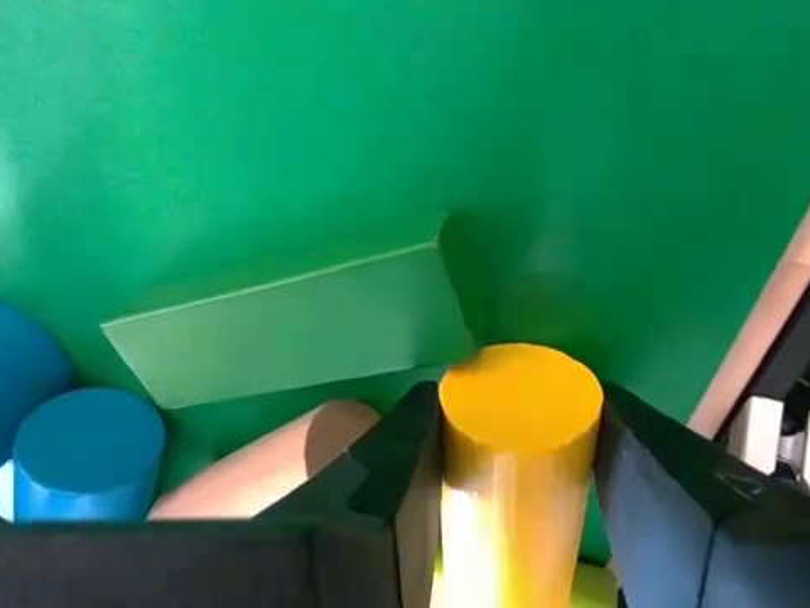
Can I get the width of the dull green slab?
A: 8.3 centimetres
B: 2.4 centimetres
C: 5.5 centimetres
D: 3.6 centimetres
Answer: B
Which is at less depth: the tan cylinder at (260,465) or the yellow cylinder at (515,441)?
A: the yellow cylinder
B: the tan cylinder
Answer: A
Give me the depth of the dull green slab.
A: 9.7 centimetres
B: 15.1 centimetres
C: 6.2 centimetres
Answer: A
